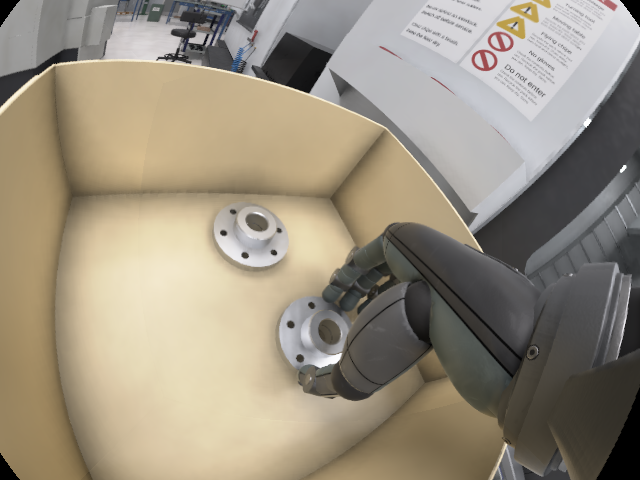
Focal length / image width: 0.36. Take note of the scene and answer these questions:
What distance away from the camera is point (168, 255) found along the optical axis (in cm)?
17.3

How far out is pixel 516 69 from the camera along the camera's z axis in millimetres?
222

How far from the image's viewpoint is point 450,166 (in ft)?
0.789

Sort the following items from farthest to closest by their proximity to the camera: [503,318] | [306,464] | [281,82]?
1. [281,82]
2. [306,464]
3. [503,318]

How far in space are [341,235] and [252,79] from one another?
21.8 centimetres

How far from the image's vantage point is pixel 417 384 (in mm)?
223

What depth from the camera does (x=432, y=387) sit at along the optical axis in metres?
0.202

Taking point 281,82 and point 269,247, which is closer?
point 269,247

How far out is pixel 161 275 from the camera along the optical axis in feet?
0.524

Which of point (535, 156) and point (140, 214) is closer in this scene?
point (140, 214)

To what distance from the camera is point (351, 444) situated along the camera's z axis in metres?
0.148

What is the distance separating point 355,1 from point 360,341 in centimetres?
217.9

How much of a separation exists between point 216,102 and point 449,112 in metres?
0.263

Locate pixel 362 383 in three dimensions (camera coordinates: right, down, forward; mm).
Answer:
(19, 65, 91)

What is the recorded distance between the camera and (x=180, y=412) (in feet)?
0.356

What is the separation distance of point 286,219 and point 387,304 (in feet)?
0.676

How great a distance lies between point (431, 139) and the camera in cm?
25.5

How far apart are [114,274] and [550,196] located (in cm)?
57.0

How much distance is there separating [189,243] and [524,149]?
1.591ft

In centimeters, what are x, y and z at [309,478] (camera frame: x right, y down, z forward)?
(-0.8, 18.4, 11.1)

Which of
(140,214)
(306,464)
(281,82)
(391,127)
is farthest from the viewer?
(281,82)

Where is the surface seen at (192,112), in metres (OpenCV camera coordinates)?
(-0.105, -0.105, 0.150)

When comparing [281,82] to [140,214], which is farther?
[281,82]
